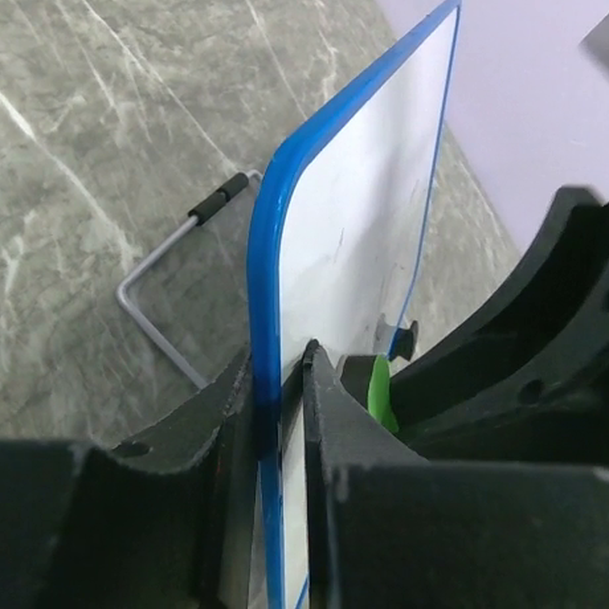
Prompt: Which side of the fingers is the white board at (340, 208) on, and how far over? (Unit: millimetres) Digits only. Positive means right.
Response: 15

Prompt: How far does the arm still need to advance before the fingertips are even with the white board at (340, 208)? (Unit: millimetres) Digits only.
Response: 24

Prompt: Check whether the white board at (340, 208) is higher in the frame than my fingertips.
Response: yes

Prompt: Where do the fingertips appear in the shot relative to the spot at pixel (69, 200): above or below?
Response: below

